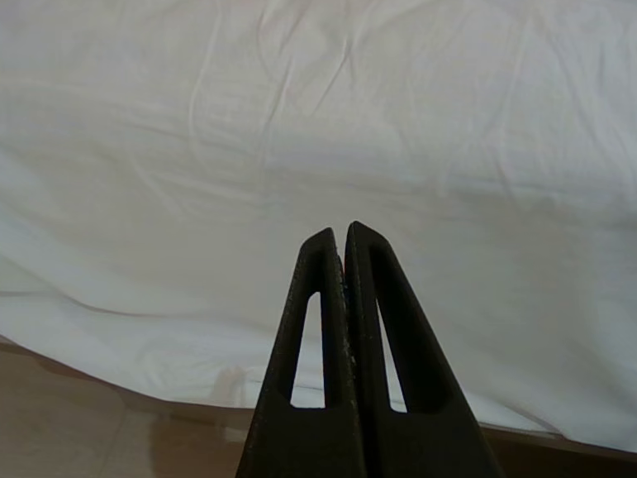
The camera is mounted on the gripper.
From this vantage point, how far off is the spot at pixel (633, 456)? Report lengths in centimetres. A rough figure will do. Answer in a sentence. The spot at pixel (633, 456) lies at roughly 43 cm from the camera.
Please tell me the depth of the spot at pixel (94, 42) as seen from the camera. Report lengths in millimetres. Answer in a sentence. The depth of the spot at pixel (94, 42) is 355 mm.
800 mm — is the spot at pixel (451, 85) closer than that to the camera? Yes
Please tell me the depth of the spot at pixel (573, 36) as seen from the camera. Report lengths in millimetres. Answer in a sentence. The camera sees the spot at pixel (573, 36) at a depth of 350 mm.
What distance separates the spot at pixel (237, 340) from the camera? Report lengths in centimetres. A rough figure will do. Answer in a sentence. Seen from the camera, the spot at pixel (237, 340) lies at a depth of 47 cm.
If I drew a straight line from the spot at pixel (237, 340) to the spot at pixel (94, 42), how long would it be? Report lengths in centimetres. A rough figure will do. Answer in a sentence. In the real scene, the spot at pixel (237, 340) and the spot at pixel (94, 42) are separated by 26 cm, point to point.
